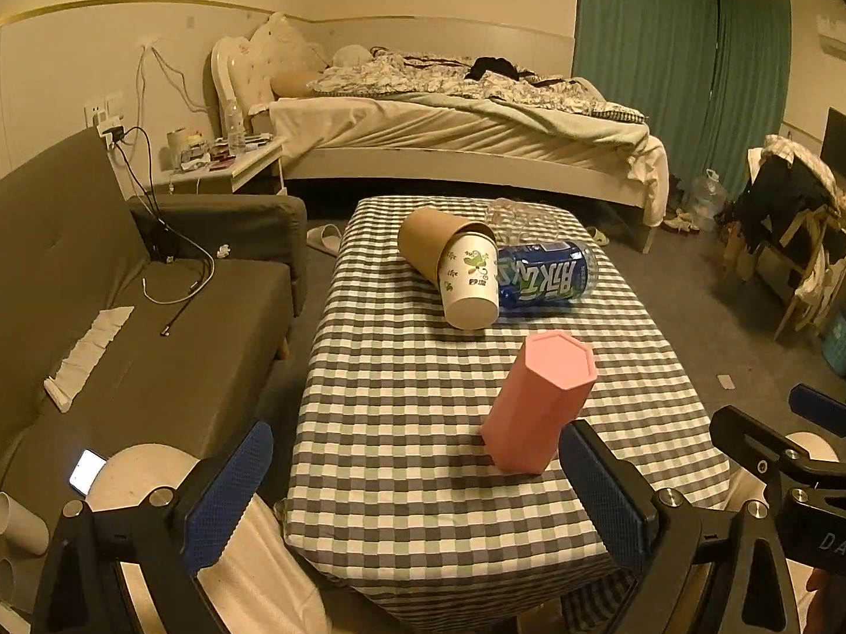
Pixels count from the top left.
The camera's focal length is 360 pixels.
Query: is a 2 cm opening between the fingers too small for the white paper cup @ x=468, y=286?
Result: yes
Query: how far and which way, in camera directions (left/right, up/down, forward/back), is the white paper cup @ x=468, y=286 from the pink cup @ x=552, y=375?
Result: left: 3.1 cm / up: 6.4 cm / forward: 13.5 cm
